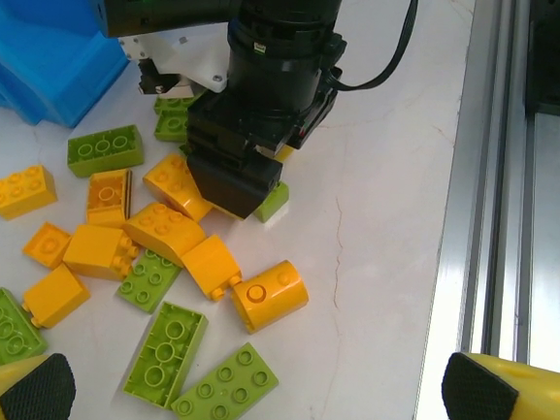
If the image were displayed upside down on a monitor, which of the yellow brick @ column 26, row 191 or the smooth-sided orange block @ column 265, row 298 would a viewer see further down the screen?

The yellow brick.

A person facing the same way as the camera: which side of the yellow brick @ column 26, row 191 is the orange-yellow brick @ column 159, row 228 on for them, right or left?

Right.

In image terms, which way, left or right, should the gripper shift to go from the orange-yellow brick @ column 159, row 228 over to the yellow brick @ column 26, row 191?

Left.

